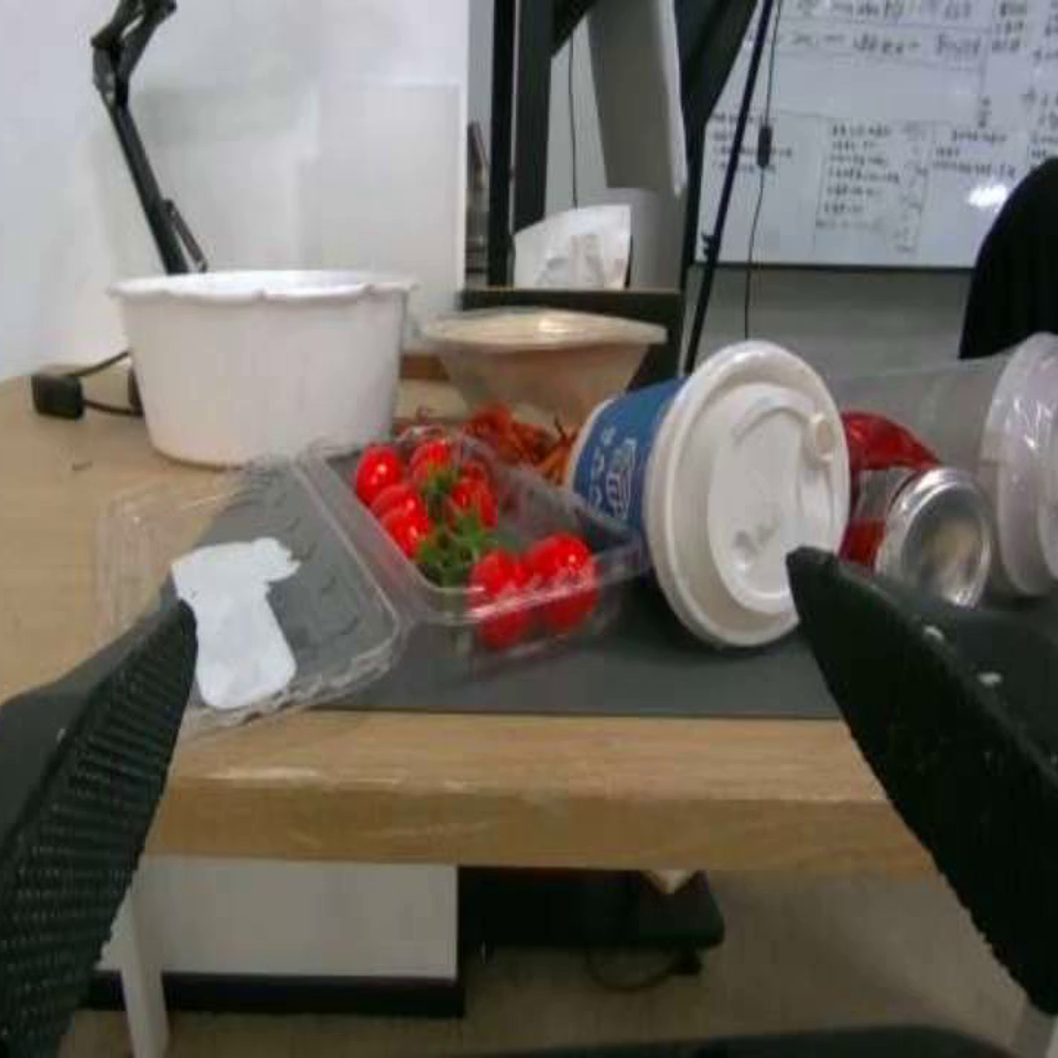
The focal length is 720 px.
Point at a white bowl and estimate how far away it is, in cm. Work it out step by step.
Pixel: (259, 365)
Opposite edges: (136, 371), (399, 364)
Span in pixels = sqrt((399 - 136)^2 + (371 - 364)^2) = 263 px
True span: about 17.9 cm
Distance from the camera = focal length * true span / span in pixels = 720 * 17.9 / 263 = 49.0 cm
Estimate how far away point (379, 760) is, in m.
0.223
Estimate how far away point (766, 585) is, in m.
0.265
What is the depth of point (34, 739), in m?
0.079
